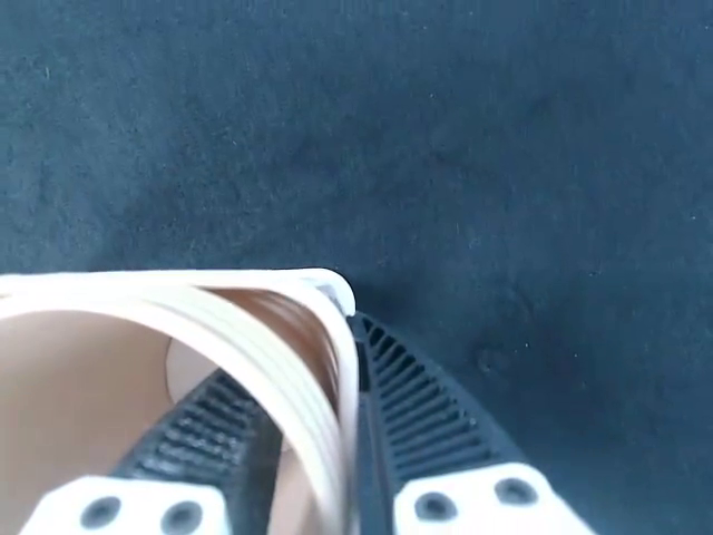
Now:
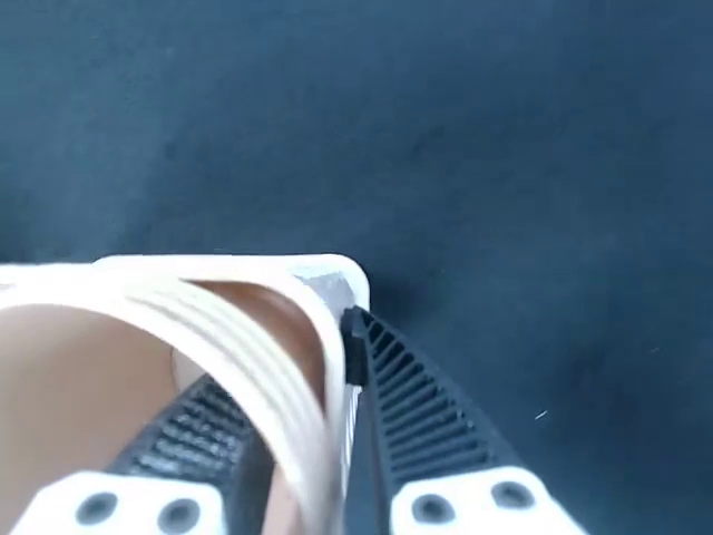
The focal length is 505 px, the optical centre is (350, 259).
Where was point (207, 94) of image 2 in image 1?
[69, 124]
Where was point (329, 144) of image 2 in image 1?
[198, 168]
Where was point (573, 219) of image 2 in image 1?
[439, 226]
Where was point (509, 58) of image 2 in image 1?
[367, 76]
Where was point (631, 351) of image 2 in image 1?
[504, 350]
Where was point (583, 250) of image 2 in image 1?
[451, 255]
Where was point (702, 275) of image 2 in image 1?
[563, 271]
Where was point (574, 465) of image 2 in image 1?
hidden
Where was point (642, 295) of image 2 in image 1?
[509, 295]
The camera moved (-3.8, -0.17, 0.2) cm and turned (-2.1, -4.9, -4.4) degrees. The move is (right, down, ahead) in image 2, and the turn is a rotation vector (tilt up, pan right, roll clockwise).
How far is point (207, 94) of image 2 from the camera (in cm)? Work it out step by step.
Match in image 1: (69, 124)
Lens distortion: small
With the camera's turn undone = (69, 124) rotated by (2.1, 4.9, 4.4) degrees = (132, 91)
Parallax in x = 132 - 207 = -75 px
Pixels from centre = 132 - 350 = -218 px
Depth = (focal length × move right - pixels from centre × move ahead) / parallax = (505 × (-3.8) - (-218) × 0.2) / (-75) = (-1919 - (-43.6)) / (-75) = -1875.4 / (-75) = 25.0 cm
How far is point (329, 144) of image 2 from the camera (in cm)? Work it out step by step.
Match in image 1: (198, 168)
Lens distortion: small
With the camera's turn undone = (198, 168) rotated by (2.1, 4.9, 4.4) degrees = (251, 141)
Parallax in x = 251 - 329 = -78 px
Pixels from centre = 251 - 350 = -99 px
Depth = (focal length × move right - pixels from centre × move ahead) / parallax = (505 × (-3.8) - (-99) × 0.2) / (-78) = (-1919 - (-19.8)) / (-78) = -1899.2 / (-78) = 24.3 cm
